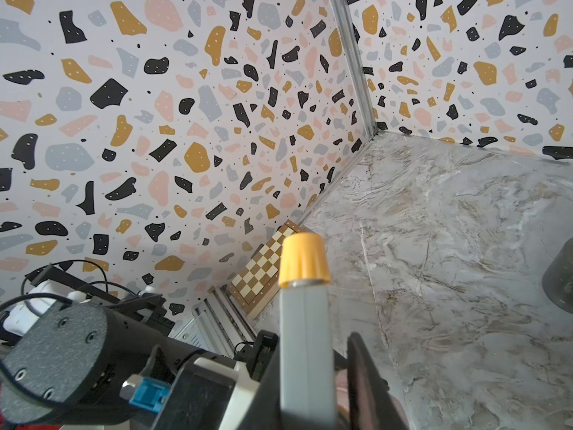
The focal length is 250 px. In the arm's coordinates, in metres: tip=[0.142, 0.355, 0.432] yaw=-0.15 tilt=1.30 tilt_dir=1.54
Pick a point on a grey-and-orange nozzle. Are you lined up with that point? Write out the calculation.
Grey-and-orange nozzle: pixel (304, 331)
Where the gripper would land if lowered vertically: (322, 348)
Error right in the picture ≈ 0.008 m, after correcting for the viewing angle (in raw pixels, the point is left of the landing spot)
Error up in the picture ≈ -0.007 m, after correcting for the viewing angle (in raw pixels, the point is above the landing spot)
Picture right, in the arm's axes = (cos(yaw), sin(yaw)) = (cos(-0.15), sin(-0.15)) = (0.989, -0.149)
Picture up, in the arm's axes = (-sin(yaw), cos(yaw)) = (0.149, 0.989)
Move = error right · picture right + error up · picture up = 0.008 · (0.989, -0.149) + (-0.007) · (0.149, 0.989) = (0.007, -0.008) m
Target = tip + move = (0.142, 0.355) + (0.007, -0.008) = (0.149, 0.347) m
Distance to move = √(0.007² + (-0.008)²) = 0.011 m
Lined up (within 0.02 m)? 0.011 < 0.02, so yes
